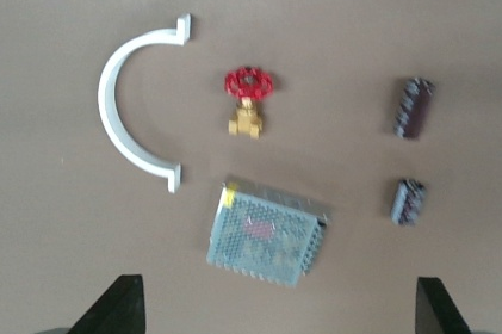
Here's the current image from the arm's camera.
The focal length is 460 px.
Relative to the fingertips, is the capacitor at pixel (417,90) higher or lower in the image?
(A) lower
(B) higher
B
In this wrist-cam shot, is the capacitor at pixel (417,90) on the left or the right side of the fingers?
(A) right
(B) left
A
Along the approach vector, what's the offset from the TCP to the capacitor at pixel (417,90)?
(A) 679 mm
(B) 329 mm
B
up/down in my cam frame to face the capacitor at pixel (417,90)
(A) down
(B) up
B
